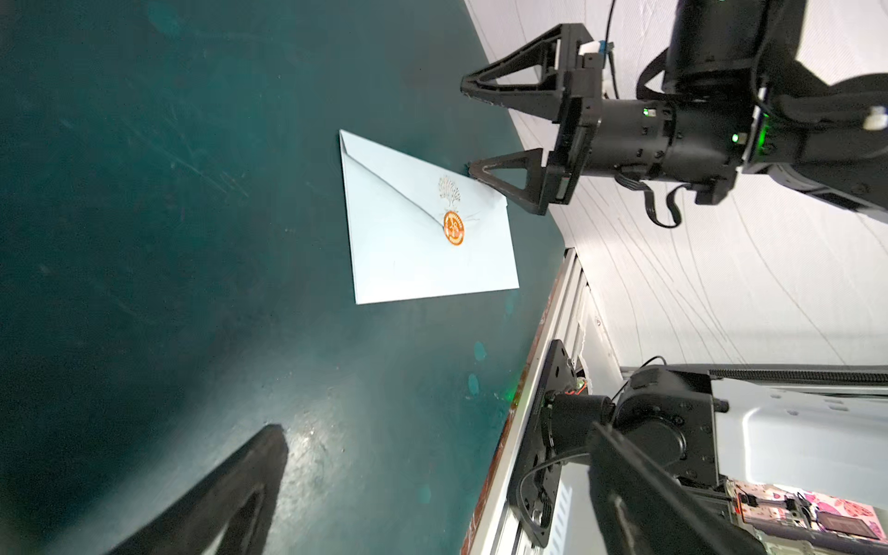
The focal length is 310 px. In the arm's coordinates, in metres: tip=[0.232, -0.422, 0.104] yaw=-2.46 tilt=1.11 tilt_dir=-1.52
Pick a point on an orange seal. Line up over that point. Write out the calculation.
Orange seal: pixel (453, 228)
Going straight down, the gripper lands at: (298, 422)
Gap right in the image: about 0.122 m
Gap up in the image: about 0.141 m
Image right, in the arm's axes = (cos(yaw), sin(yaw)) = (cos(-2.46), sin(-2.46)) = (-0.777, -0.630)
Image up, in the arm's axes = (-sin(yaw), cos(yaw)) = (0.630, -0.777)
Move = gap right * image right + gap up * image up = 0.122 * (-0.777, -0.630) + 0.141 * (0.630, -0.777) = (-0.006, -0.186) m
New position = tip + move = (0.232, -0.422) + (-0.006, -0.186) = (0.226, -0.608) m
Length of the move = sqrt((-0.006)^2 + (-0.186)^2) = 0.186 m
Lined up before moving (within 0.02 m)? 0.186 >= 0.02, so no
